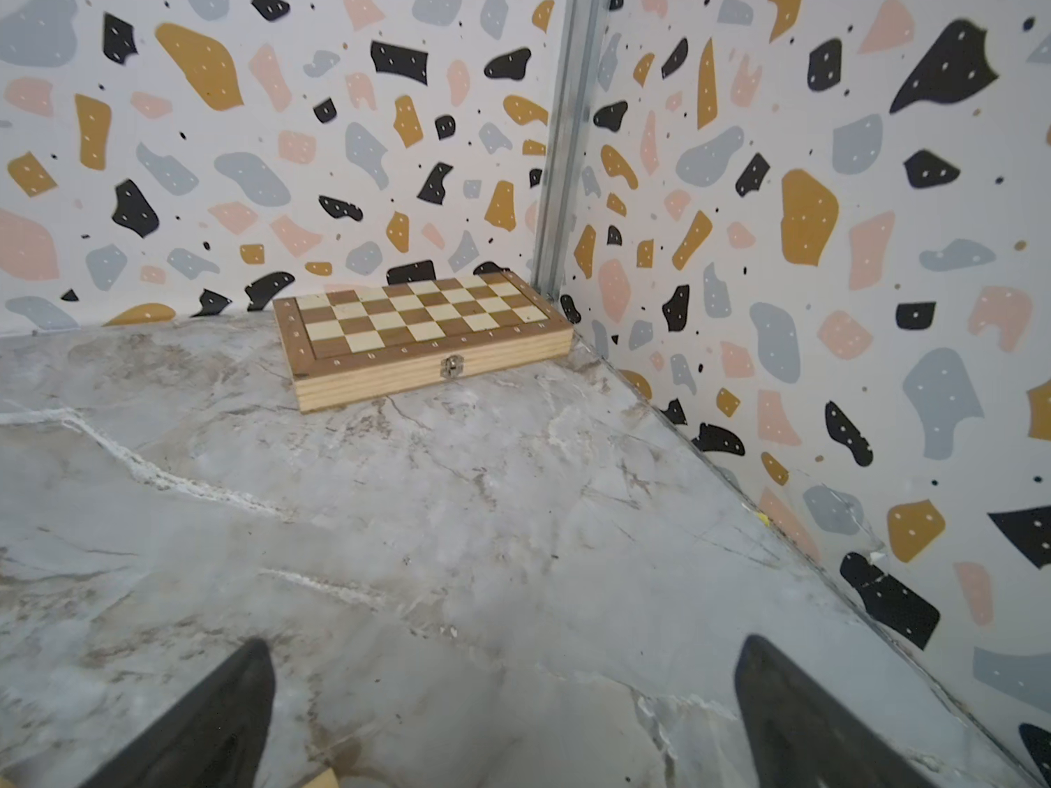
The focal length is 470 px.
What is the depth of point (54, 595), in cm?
22.5
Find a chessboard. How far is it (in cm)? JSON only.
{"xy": [370, 340], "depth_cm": 37.2}
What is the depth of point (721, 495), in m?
0.32
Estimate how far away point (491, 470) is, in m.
0.32
